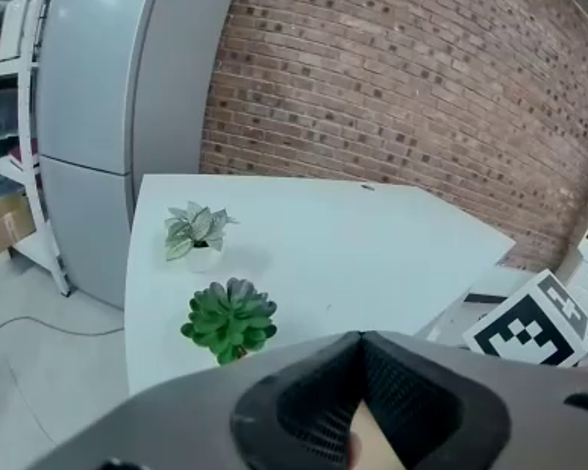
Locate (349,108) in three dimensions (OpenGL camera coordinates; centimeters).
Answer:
(24.8, 62.9, -101.5)

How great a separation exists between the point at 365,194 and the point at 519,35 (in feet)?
4.47

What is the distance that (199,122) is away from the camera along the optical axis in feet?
3.40

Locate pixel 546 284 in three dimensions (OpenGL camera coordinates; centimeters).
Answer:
(17.4, -4.0, -9.9)

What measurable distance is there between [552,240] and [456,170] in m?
1.27

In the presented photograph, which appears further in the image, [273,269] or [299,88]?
[299,88]

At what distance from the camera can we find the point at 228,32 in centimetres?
92.3

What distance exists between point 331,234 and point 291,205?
5.66 inches

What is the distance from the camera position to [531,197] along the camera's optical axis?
40.34 inches

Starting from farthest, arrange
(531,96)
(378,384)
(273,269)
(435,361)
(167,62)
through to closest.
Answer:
(531,96) > (167,62) > (273,269) > (378,384) > (435,361)

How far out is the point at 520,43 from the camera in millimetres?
616

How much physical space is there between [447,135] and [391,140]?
32.7 centimetres

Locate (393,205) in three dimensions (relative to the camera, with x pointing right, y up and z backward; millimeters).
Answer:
(348, 105, -754)

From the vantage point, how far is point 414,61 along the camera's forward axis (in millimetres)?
840

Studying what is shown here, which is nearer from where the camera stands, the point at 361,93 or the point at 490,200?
the point at 361,93

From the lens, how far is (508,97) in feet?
2.59

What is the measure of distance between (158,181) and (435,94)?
1237 mm

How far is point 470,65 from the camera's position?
0.77 metres

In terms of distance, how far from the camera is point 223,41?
94.6 cm

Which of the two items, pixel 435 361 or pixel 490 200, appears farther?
pixel 490 200

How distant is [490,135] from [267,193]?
4.216 ft

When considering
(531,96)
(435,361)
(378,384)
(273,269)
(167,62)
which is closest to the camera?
(435,361)

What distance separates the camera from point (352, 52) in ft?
2.90
